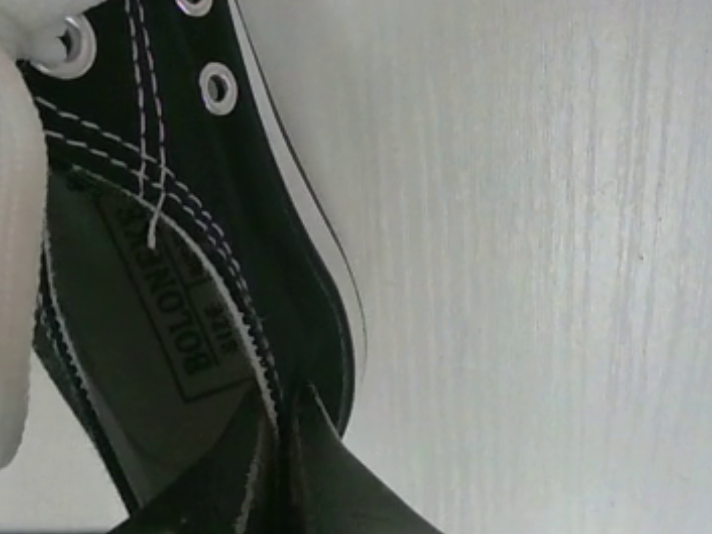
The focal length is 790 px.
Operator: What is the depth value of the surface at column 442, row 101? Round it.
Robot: Roughly 18 cm.
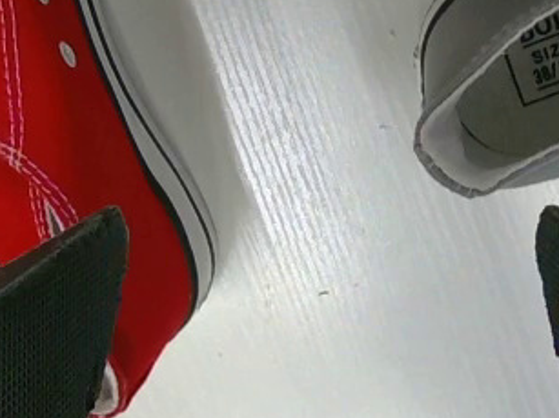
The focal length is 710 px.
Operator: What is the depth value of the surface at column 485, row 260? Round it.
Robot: Roughly 24 cm.
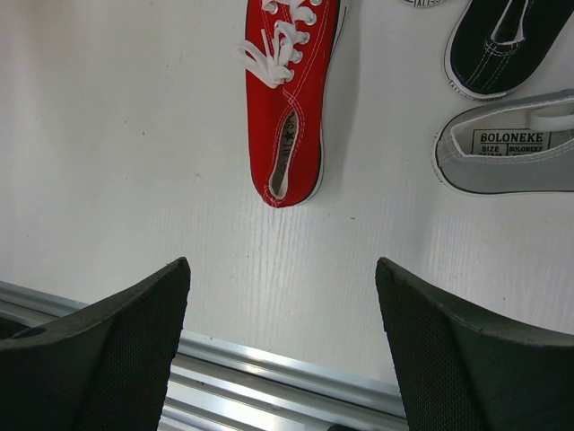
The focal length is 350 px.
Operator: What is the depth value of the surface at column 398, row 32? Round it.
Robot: Roughly 29 cm.
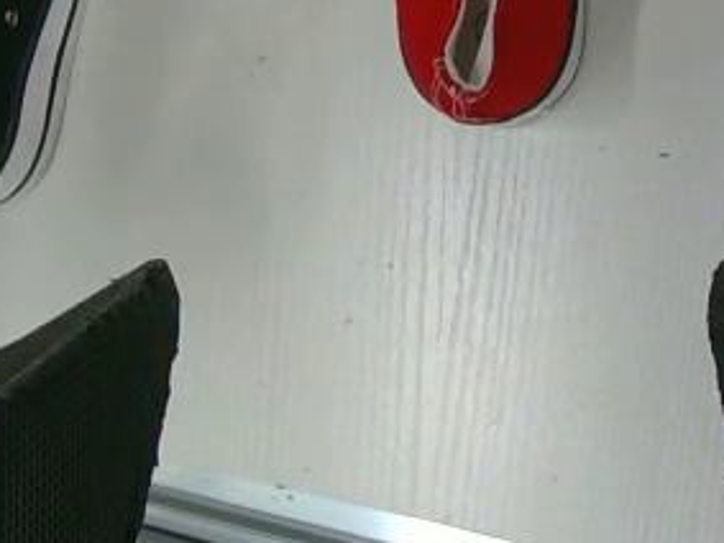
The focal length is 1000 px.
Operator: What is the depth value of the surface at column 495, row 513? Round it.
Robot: Roughly 37 cm.
